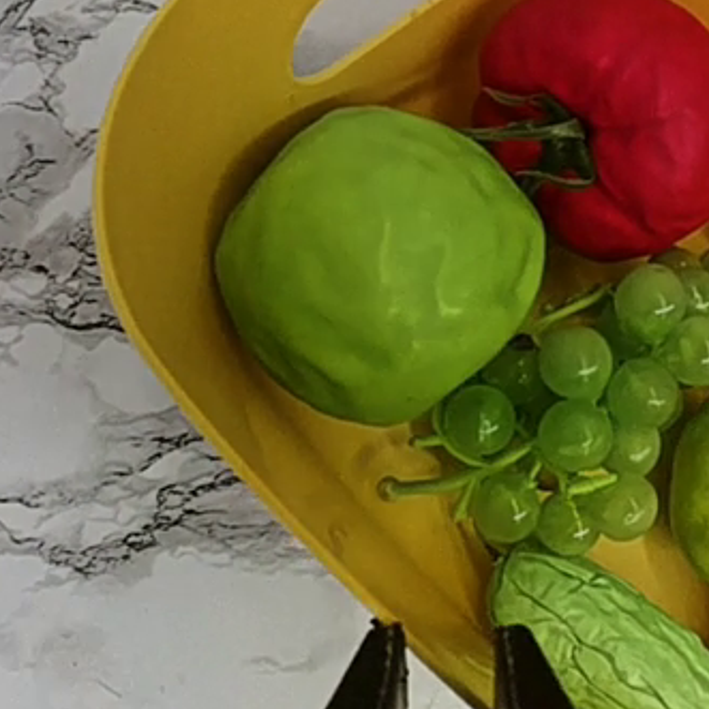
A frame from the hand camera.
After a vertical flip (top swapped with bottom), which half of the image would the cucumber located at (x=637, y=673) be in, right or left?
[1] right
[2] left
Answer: [1] right
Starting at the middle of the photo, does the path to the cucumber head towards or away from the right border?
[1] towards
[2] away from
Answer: [1] towards
